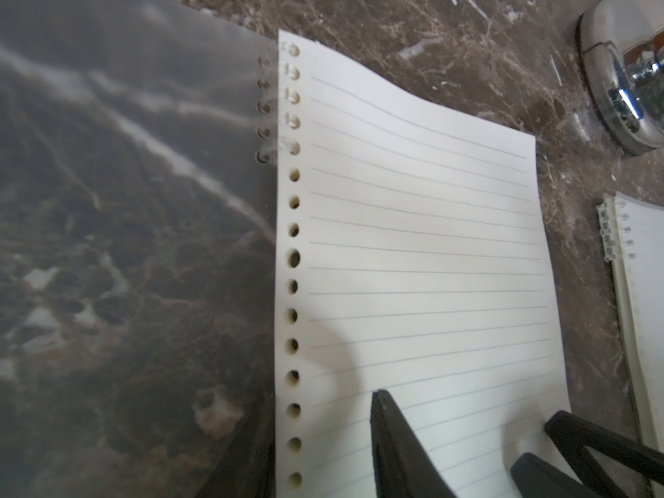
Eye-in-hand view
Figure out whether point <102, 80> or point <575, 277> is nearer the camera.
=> Point <102, 80>
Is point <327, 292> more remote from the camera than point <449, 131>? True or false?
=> False
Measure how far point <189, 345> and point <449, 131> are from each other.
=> ~16.2 centimeters
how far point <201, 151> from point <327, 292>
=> ~6.8 centimeters
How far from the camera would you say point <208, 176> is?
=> ~10.0 centimeters
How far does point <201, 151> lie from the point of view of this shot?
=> ~10.1 centimeters
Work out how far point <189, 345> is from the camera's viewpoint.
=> ~9.0 centimeters
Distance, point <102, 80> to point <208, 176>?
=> ~4.3 centimeters
